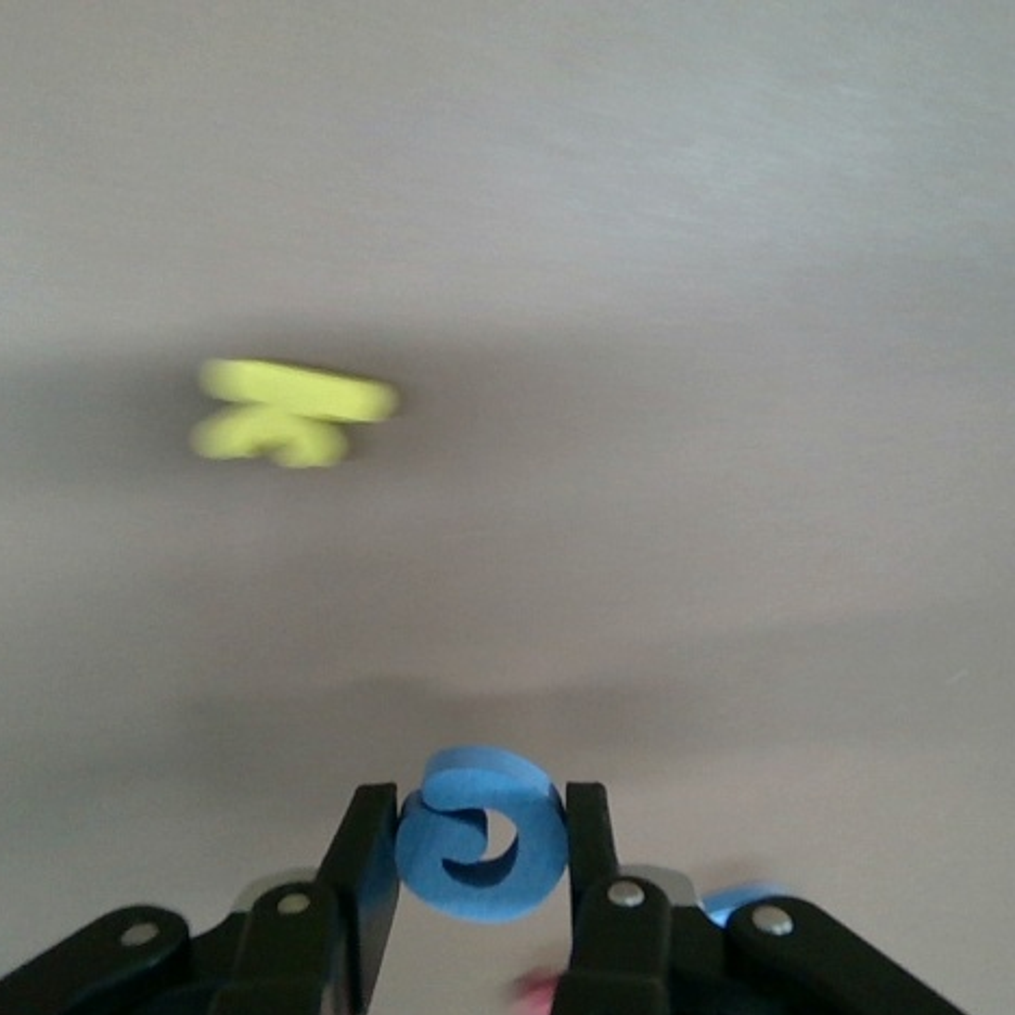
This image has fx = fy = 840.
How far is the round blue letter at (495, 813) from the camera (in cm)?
17.0
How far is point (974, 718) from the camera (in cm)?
21.6
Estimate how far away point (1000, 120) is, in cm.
17.7
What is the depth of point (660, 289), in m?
0.185
